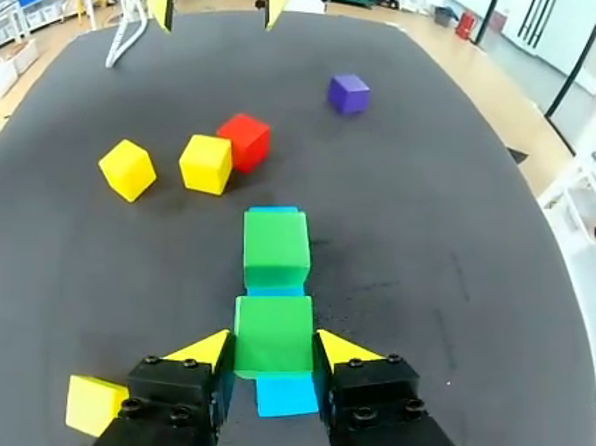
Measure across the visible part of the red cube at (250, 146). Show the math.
Actual span ≈ 4.3 cm
Edge pixels: (228, 120), (263, 161)
Span in pixels = √((263 - 228)² + (161 - 120)²) = 54 px
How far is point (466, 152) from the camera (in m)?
0.283
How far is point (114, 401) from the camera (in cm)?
11.1
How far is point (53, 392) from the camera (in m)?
0.126
